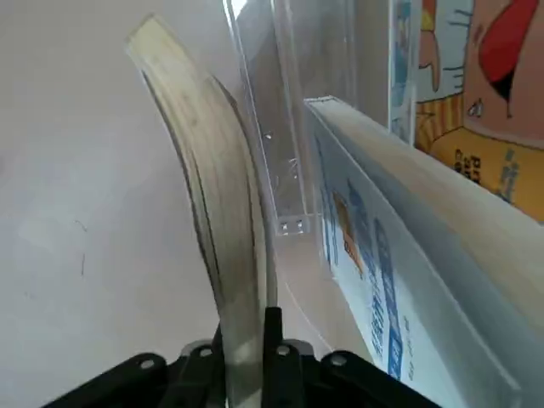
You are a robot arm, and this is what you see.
Q: what depth is the spot at (364, 76) at
I need it in cm.
A: 33.0 cm
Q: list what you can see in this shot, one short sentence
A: There are several books, a clear plastic holder, a black gripper and a pale surface.
Q: the spot at (98, 271) or the book at (217, 221) nearer to camera
A: The book at (217, 221)
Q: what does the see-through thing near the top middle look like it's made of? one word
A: Plastic
Q: please estimate depth for the spot at (120, 370)
I need it in cm.
A: 10.1 cm
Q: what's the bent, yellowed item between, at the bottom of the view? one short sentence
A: It's between the black gripper's two fingers.
